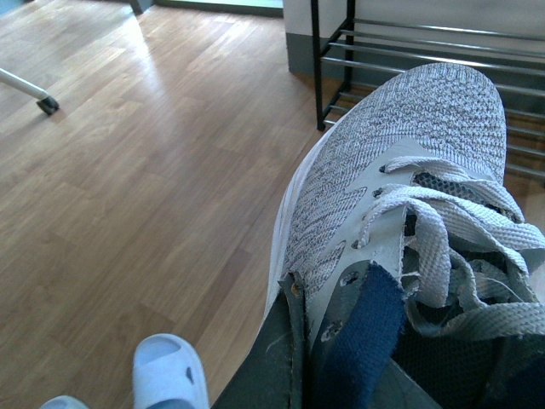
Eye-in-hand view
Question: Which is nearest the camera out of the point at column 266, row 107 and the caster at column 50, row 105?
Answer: the point at column 266, row 107

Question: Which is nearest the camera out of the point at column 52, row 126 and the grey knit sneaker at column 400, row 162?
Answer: the grey knit sneaker at column 400, row 162

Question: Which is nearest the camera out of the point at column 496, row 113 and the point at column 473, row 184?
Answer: the point at column 473, row 184

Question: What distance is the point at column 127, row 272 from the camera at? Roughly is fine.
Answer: approx. 26 inches

